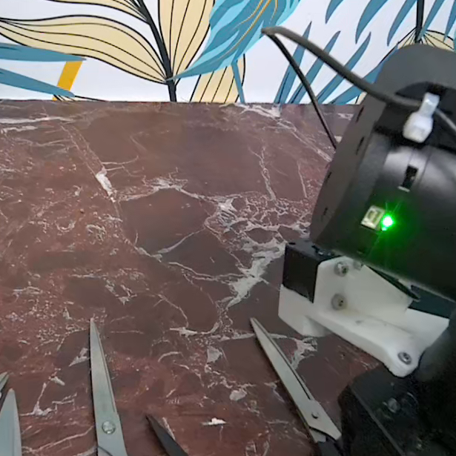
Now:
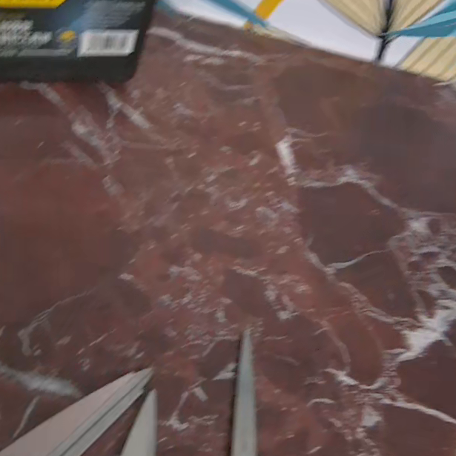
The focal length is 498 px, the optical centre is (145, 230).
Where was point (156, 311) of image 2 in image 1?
[6, 327]
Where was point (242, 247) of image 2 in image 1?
[77, 258]
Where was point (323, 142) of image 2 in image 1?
[135, 166]
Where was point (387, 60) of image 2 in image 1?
[179, 98]
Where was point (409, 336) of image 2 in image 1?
[234, 285]
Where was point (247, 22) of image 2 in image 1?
[54, 95]
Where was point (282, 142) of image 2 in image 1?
[100, 173]
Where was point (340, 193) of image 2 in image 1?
[156, 199]
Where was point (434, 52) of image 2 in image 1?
[213, 84]
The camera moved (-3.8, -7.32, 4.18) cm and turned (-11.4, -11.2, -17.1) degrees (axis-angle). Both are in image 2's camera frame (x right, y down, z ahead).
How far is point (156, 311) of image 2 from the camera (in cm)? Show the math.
Match in image 1: (6, 327)
Lens distortion: small, but non-square pixels can throw off triangulation
Depth by eye: about 30.7 cm
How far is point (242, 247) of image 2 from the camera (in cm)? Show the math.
Match in image 1: (77, 258)
Lens distortion: small
Without the rotation = (77, 258) rotated by (11.4, 11.2, 17.1) degrees = (183, 153)
Disparity in y = 153 - 247 = -94 px
Pixels from centre = 153 - 230 = -77 px
Depth = (focal length * move down - pixels from centre * move ahead) / disparity = (498 * (-7.32) - (-77) * 4.18) / (-94) = (-3645.36 - (-321.86)) / (-94) = -3323.5 / (-94) = 35.4 cm
